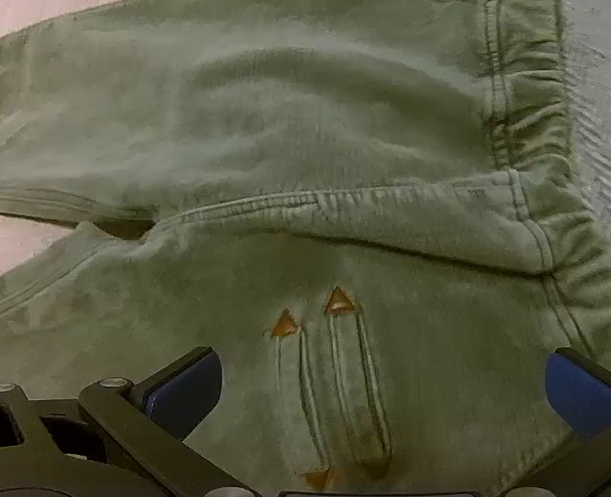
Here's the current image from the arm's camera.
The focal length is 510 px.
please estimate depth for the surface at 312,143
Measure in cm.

The surface at 312,143 sits about 28.5cm away.

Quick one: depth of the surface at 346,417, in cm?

The surface at 346,417 sits about 24.6cm away.

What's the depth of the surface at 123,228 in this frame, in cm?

About 30.5cm from the camera.

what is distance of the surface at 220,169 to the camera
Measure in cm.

Depth: 29.0cm.

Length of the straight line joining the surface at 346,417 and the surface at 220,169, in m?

It's about 0.151m.

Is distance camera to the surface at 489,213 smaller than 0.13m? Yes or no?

no

